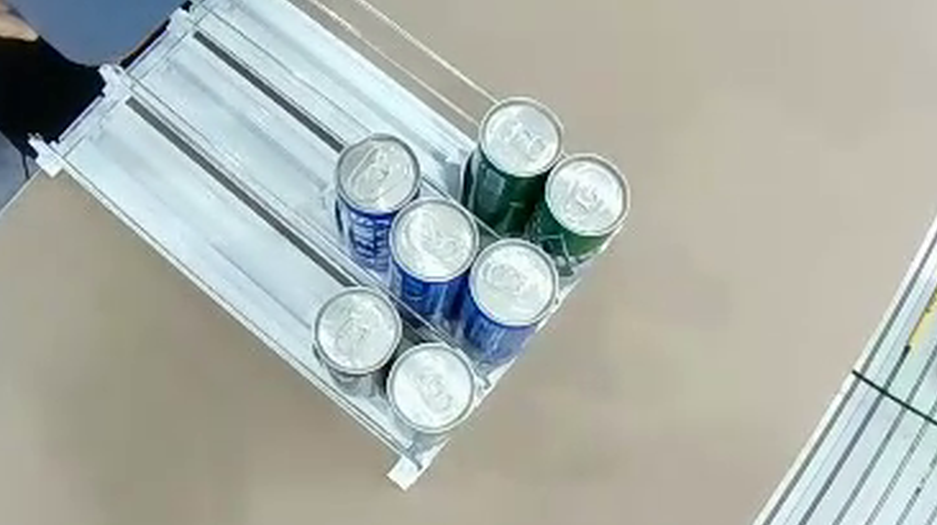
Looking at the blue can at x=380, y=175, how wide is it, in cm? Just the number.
4.0
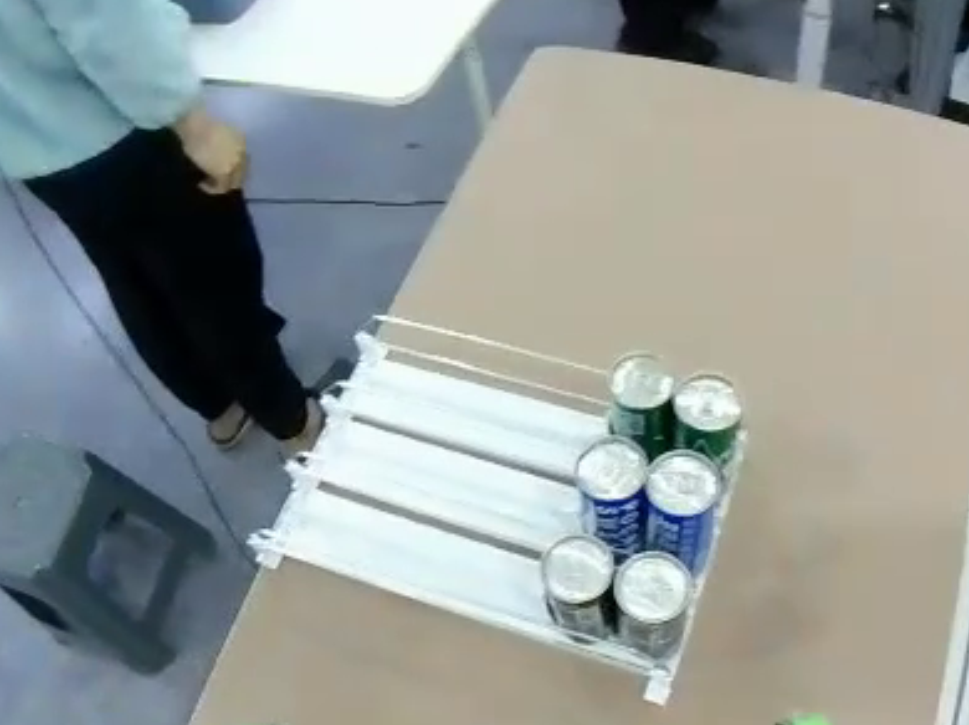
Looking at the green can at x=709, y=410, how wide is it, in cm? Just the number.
4.7
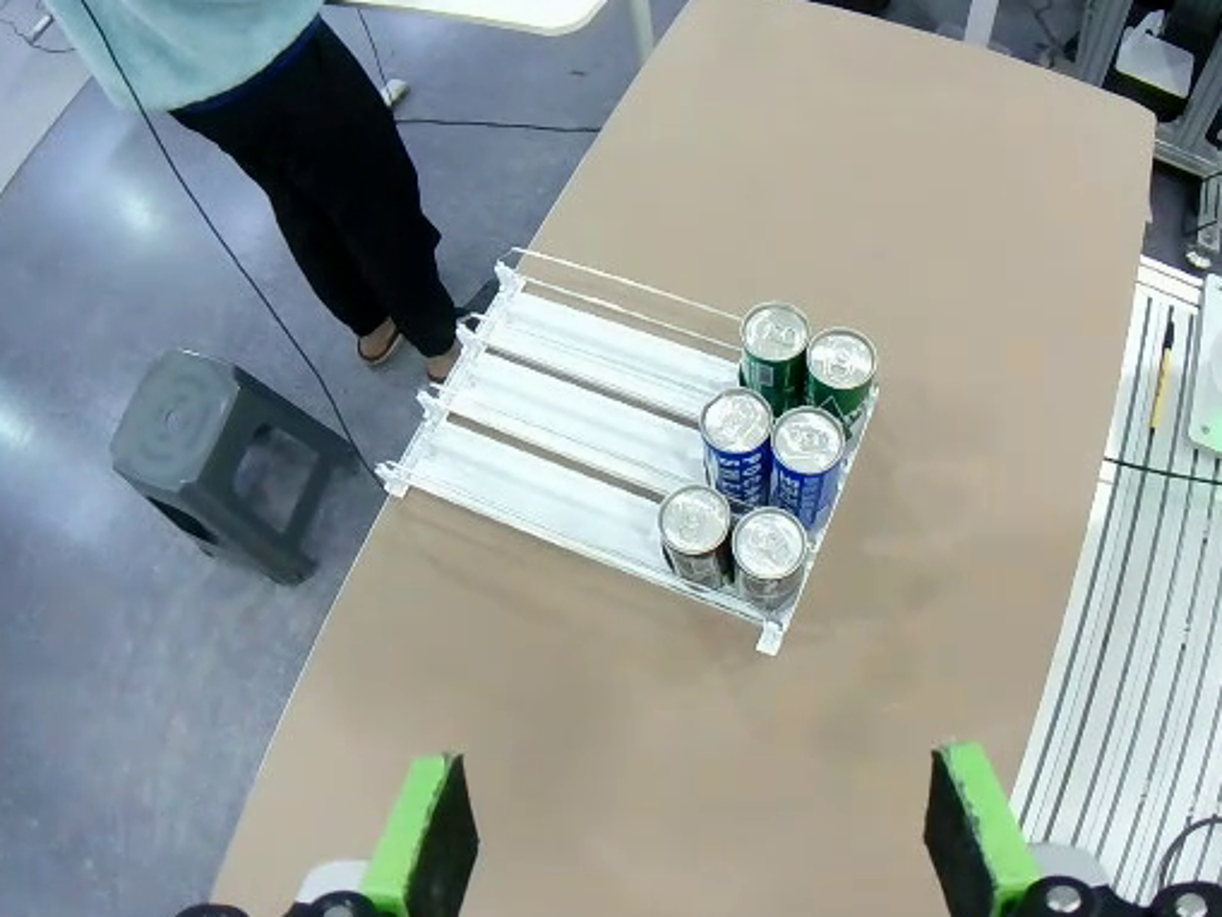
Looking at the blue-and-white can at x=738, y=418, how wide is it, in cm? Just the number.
4.4
